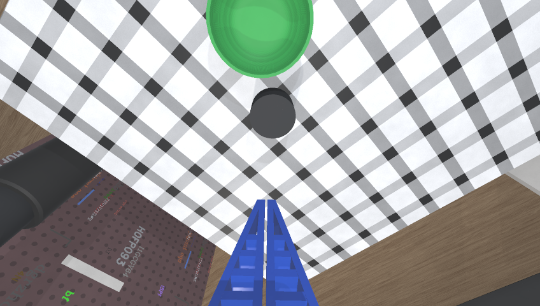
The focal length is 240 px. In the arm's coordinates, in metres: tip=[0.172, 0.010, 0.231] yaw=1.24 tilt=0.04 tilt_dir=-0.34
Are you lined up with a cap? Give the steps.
Cap: at (272, 113)
Going straight down, the gripper lands at: (268, 107)
Error right in the picture ≈ 0.004 m
Error up in the picture ≈ -0.006 m
Picture right, in the arm's axes = (cos(yaw), sin(yaw)) = (cos(1.24), sin(1.24)) = (0.325, 0.946)
Picture up, in the arm's axes = (-sin(yaw), cos(yaw)) = (-0.946, 0.325)
Move = error right · picture right + error up · picture up = 0.004 · (0.325, 0.946) + (-0.006) · (-0.946, 0.325) = (0.007, 0.002) m
Goal = tip + move = (0.172, 0.010) + (0.007, 0.002) = (0.179, 0.012) m
Distance to move = √(0.007² + 0.002²) = 0.007 m
Lined up (within 0.02 m)? 0.007 < 0.02, so yes
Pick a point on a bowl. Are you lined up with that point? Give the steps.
Bowl: at (260, 34)
Going straight down, the gripper lands at: (268, 107)
Error right in the picture ≈ -0.010 m
Error up in the picture ≈ 0.066 m
Picture right, in the arm's axes = (cos(yaw), sin(yaw)) = (cos(1.24), sin(1.24)) = (0.325, 0.946)
Picture up, in the arm's axes = (-sin(yaw), cos(yaw)) = (-0.946, 0.325)
Move = error right · picture right + error up · picture up = -0.010 · (0.325, 0.946) + 0.066 · (-0.946, 0.325) = (-0.066, 0.012) m
Goal = tip + move = (0.172, 0.010) + (-0.066, 0.012) = (0.106, 0.022) m
Distance to move = √((-0.066)² + 0.012²) = 0.067 m
Lined up (within 0.02 m)? 0.067 ≥ 0.02, so no
